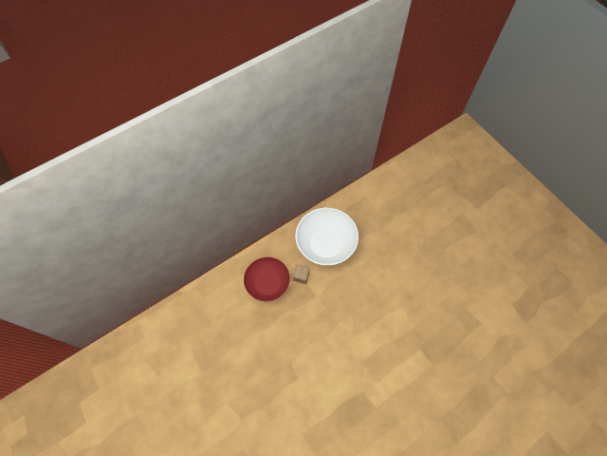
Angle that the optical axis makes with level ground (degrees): 65°
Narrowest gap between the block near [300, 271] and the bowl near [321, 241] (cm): 1.8 cm
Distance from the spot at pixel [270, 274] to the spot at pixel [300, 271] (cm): 8.6 cm
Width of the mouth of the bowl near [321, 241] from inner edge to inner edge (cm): 16.1 cm
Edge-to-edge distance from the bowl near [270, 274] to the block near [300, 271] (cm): 0.8 cm
